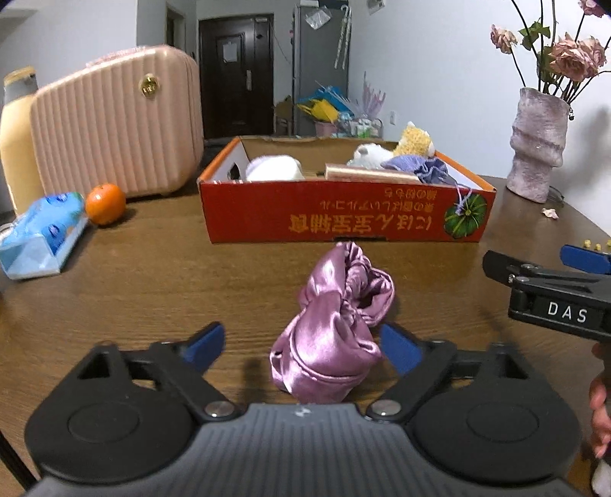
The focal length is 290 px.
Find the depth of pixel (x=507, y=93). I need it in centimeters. Roughly 65.8 centimeters from the viewpoint.
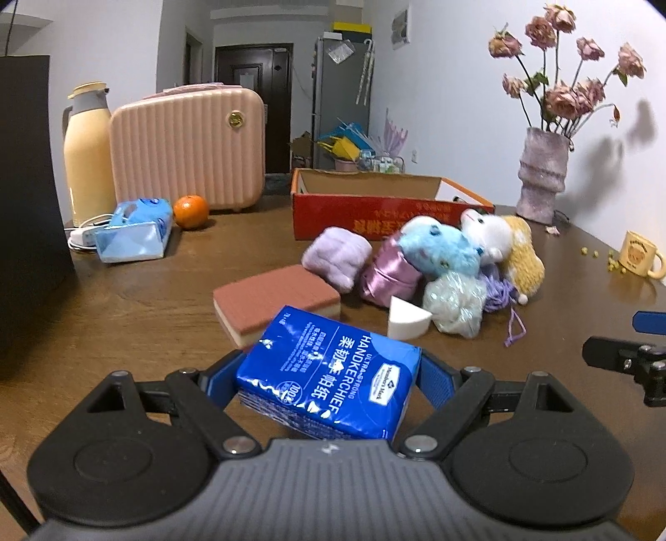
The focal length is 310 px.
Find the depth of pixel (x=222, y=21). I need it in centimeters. Roughly 319.5 centimeters from the viewpoint.
